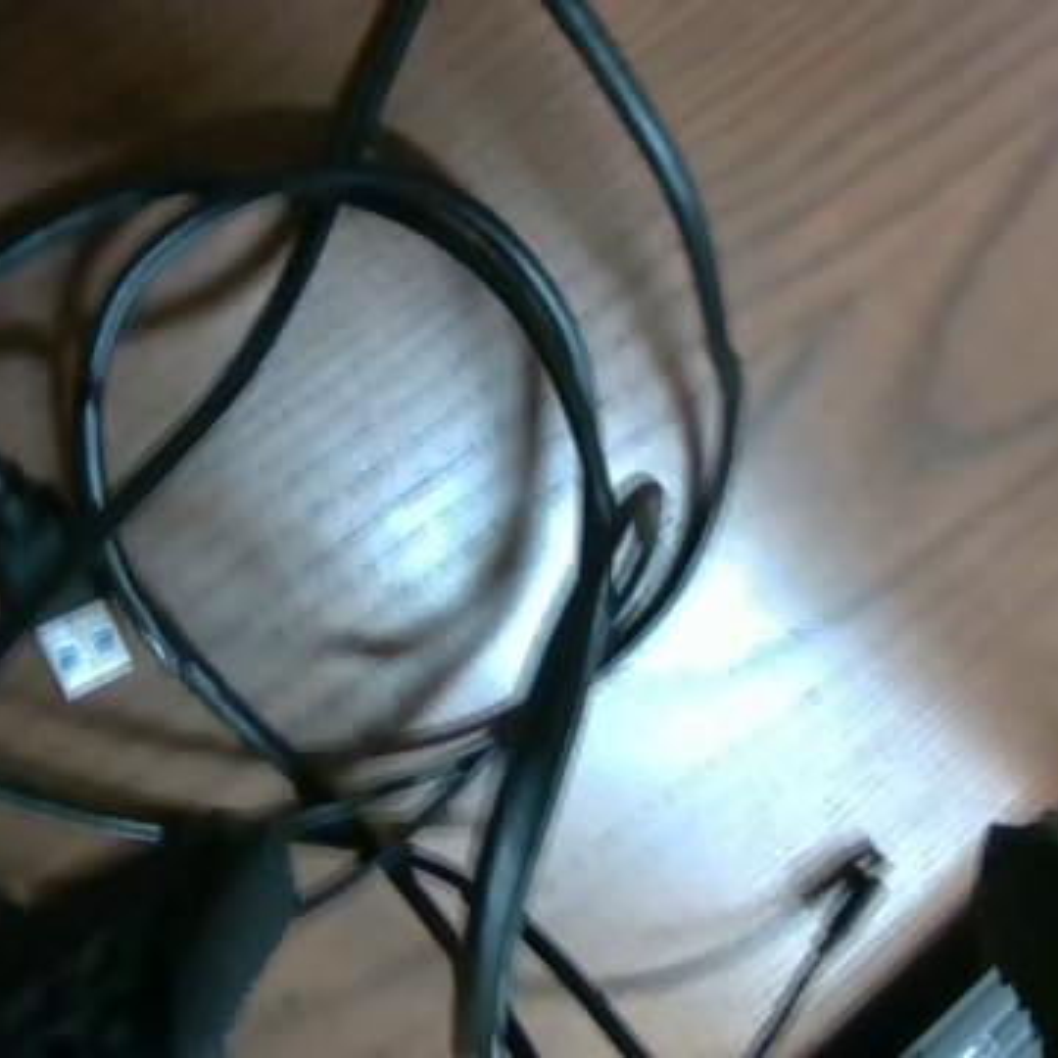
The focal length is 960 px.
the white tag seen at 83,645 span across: 1.3 cm.
